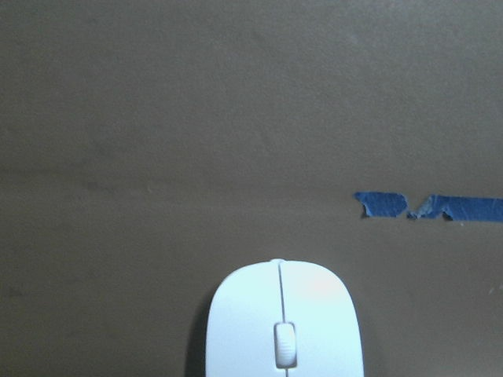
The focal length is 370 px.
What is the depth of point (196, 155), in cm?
14.1
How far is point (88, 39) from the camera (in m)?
0.14
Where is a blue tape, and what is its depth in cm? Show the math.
Position in the image: (383, 204)
Edge pixels: (361, 203), (407, 205)
Apparent size = √((407 - 361)² + (205 - 203)²) = 46 px
Physical size ≈ 1.9 cm
Distance from the camera = focal length × physical size / apparent size = 370 × 1.9 / 46 = 15.3 cm
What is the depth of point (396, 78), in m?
0.14
